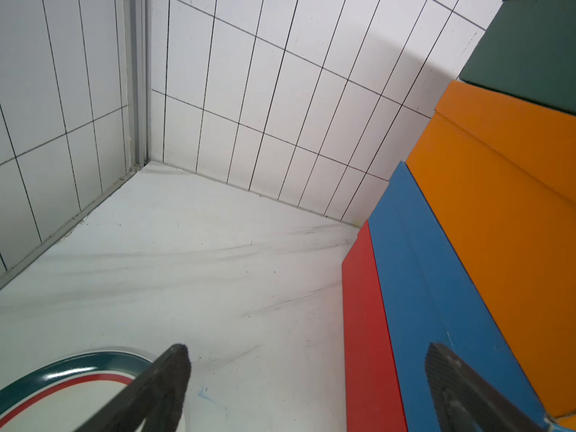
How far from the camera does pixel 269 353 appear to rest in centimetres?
33.3

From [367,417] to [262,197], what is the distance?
450 millimetres

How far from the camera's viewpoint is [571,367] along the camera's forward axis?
12.0 cm

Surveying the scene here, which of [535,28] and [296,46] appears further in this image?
[296,46]

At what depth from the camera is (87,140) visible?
1.406 feet

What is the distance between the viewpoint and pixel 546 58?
0.190 meters

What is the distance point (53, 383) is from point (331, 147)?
556 millimetres

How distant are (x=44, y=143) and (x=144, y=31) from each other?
259mm

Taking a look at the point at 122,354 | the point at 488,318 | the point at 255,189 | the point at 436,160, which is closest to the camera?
the point at 488,318

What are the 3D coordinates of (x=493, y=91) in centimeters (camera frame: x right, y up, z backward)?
(20.6, 11.7, -23.5)

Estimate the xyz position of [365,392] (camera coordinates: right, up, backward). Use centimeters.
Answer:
(9.3, -19.5, -28.2)

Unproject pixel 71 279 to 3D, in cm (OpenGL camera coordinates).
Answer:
(-27.8, -7.6, -32.3)

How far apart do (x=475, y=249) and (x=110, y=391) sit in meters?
0.366

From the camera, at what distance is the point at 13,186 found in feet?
1.066

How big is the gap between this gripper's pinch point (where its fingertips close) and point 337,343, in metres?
0.322

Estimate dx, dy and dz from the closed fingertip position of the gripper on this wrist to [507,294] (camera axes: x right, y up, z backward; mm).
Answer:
(149, -1, -67)

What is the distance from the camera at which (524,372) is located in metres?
0.139

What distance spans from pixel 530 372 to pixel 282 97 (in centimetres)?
52.5

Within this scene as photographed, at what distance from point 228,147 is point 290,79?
0.201m

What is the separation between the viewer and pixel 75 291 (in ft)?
1.029

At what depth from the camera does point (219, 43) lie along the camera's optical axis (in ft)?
1.559

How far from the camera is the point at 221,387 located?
28.7 cm

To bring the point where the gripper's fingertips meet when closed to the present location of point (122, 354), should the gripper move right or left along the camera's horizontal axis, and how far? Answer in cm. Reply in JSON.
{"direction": "left", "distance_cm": 18.3}

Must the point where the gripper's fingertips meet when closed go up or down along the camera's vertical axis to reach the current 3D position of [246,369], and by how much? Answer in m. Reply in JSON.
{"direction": "down", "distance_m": 0.133}

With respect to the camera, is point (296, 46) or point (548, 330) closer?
point (548, 330)

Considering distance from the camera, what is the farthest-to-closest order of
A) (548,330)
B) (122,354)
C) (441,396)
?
1. (122,354)
2. (548,330)
3. (441,396)

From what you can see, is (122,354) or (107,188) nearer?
(122,354)
